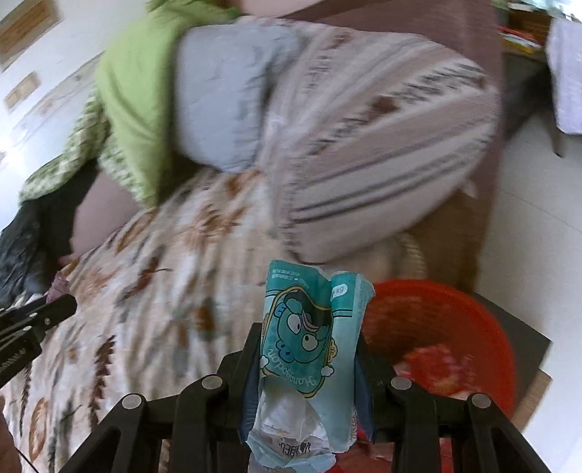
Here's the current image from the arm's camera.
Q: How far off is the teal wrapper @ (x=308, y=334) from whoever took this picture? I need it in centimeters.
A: 10.0
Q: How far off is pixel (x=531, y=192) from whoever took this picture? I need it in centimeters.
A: 77.8
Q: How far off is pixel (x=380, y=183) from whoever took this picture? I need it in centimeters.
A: 24.2
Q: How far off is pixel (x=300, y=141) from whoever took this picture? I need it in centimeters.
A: 30.1
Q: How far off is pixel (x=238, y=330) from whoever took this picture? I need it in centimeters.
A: 30.7
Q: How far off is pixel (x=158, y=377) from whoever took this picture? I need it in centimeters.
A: 28.1
